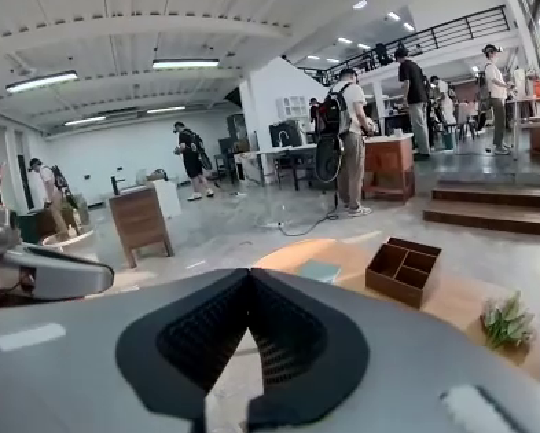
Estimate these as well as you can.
Find the distance between the wooden organiser at [403, 270] and the camera.
[A] 0.27 meters
[B] 0.59 meters
B
Estimate the camera's range to point [333, 8].
[A] 1.86 meters
[B] 3.01 meters
A
Which sits further from the lens, point [322, 186] or point [84, 283]?
[A] point [84, 283]
[B] point [322, 186]
B
Which one is closer to the lens, point [411, 224] or point [313, 217], in this image?
[A] point [411, 224]
[B] point [313, 217]
A
How far does the camera sit from point [419, 195]?
[A] 2.28 meters
[B] 4.60 meters
[C] 9.30 meters
A
What is the depth value of point [113, 41]?
[A] 3.13 meters
[B] 5.71 meters
[C] 1.71 meters
C
